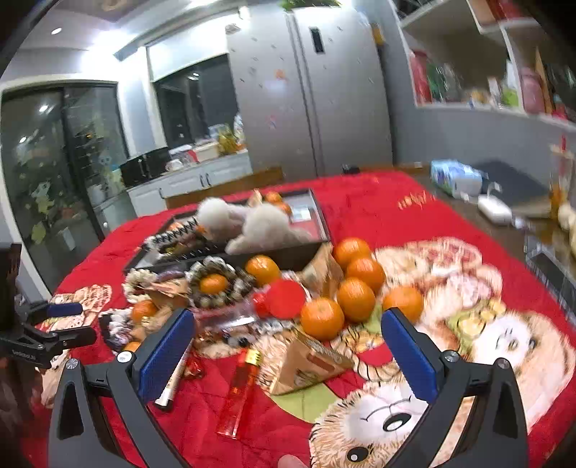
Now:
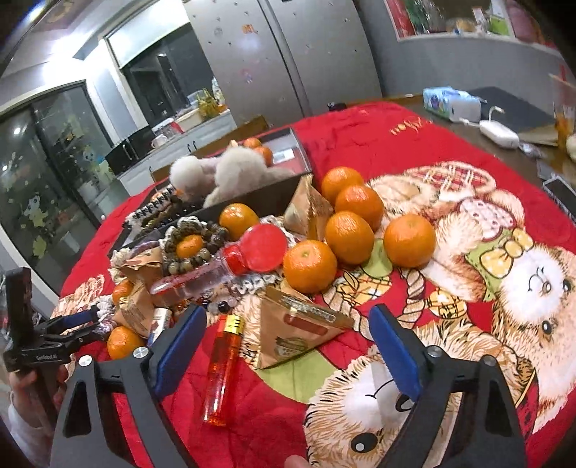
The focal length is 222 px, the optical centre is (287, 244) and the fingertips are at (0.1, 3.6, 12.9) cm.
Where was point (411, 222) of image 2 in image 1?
[406, 292]
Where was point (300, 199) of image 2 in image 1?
[319, 263]
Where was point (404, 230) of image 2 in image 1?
[399, 298]
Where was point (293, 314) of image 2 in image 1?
[313, 353]
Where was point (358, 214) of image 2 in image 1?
[365, 282]
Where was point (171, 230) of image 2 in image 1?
[198, 266]
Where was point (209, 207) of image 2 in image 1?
[236, 253]
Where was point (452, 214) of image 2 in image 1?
[440, 287]
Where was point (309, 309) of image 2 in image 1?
[324, 351]
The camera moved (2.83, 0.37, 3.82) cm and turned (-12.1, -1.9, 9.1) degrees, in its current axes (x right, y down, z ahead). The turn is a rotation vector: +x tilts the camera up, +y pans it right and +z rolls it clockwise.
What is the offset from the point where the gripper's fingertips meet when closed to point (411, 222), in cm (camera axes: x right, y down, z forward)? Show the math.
Same point in image 1: (406, 292)
Lens distortion: too large to triangulate
Depth ≈ 13.3 cm
Right of the camera ≈ 8.4 cm
Down from the camera ≈ -1.5 cm
Offset = (right, down, depth) - fingertips = (8.4, -1.5, 13.3) - (0.1, 3.6, 12.9) = (8.3, -5.1, 0.4) cm
If I closed now, would that point be between the fingertips? no
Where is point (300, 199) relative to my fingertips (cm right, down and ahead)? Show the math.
Same point in image 1: (319, 263)
Lens distortion: small
Corrected for the turn = (319, 263) rotated by (12.1, 1.9, -9.1) degrees = (326, 210)
Parallax in x = 326 - 300 = 26 px
Pixels from centre = 326 - 287 = 39 px
Depth = (focal length * move right - pixels from centre * move ahead) / parallax = (222 * 2.83 - 39 * 3.82) / 26 = (628.26 - 148.98) / 26 = 479.28 / 26 = 18.4 cm
Right of the camera = (x - centre x) * depth / focal length = (300 - 287) * 18.4 / 222 = 1.1 cm
Down from the camera = (y - centre y) * depth / focal length = (199 - 244) * 18.4 / 222 = -3.7 cm
Offset = (right, down, depth) - fingertips = (1.1, -3.7, 18.4) - (0.1, 3.6, 12.9) = (1.0, -7.3, 5.5) cm
If I closed now, would that point be between the fingertips? no
